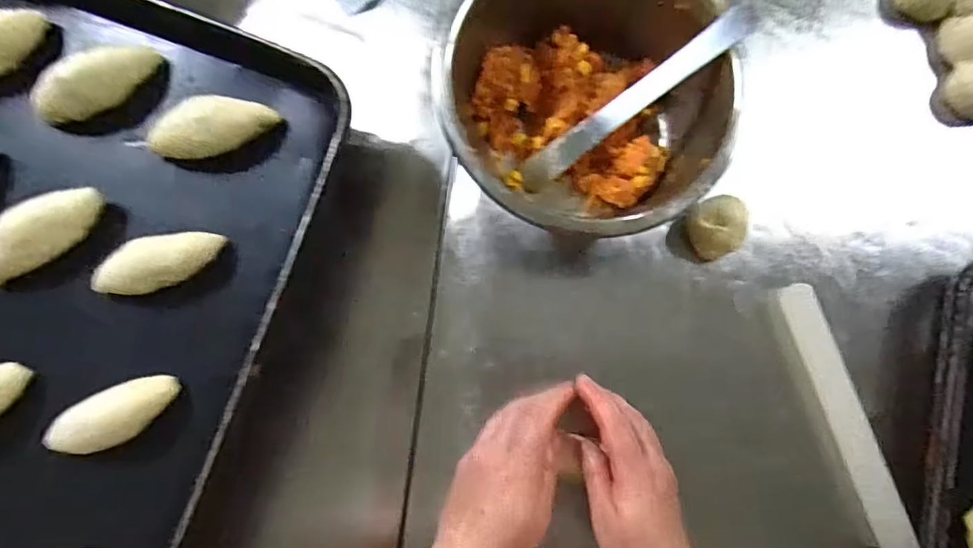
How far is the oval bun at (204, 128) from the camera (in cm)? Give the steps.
Edges: (144, 143), (280, 116)
Actual size: about 9.9 cm
Apparent size = sqrt((280 - 144)^2 + (143 - 116)^2) = 139 px
Focal length: about 520 px
Depth = focal length * actual size / apparent size = 520 * 9.9 / 139 = 37.0 cm
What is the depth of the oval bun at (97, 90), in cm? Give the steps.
Edges: (33, 108), (159, 52)
Actual size: about 9.6 cm
Apparent size = sqrt((159 - 33)^2 + (108 - 52)^2) = 138 px
Depth = focal length * actual size / apparent size = 520 * 9.6 / 138 = 36.2 cm
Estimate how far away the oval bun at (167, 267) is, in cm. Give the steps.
Edges: (92, 274), (220, 252)
Actual size: about 9.0 cm
Apparent size = sqrt((220 - 92)^2 + (274 - 252)^2) = 130 px
Depth = focal length * actual size / apparent size = 520 * 9.0 / 130 = 36.0 cm
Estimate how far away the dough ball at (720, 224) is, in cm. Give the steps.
Edges: (716, 195), (716, 260)
Actual size: about 5.2 cm
Apparent size = 260 - 195 = 65 px
Depth = focal length * actual size / apparent size = 520 * 5.2 / 65 = 41.6 cm
